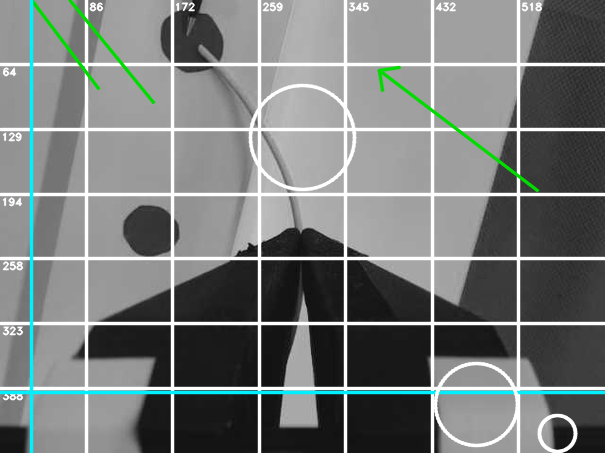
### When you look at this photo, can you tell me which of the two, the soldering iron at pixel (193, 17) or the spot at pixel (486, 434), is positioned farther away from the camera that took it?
soldering iron at pixel (193, 17)

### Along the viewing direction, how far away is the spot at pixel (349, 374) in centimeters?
6.9

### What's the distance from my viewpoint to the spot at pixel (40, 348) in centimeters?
19.1

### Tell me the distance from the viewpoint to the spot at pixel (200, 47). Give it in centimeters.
17.6

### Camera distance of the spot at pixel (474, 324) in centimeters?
7.6

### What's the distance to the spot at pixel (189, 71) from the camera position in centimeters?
18.0

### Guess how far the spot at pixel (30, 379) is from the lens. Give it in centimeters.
19.2

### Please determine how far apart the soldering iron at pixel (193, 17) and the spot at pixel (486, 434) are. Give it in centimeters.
14.6

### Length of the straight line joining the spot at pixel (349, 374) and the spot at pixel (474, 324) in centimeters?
1.8

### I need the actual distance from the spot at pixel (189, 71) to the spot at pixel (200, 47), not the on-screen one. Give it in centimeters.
0.8

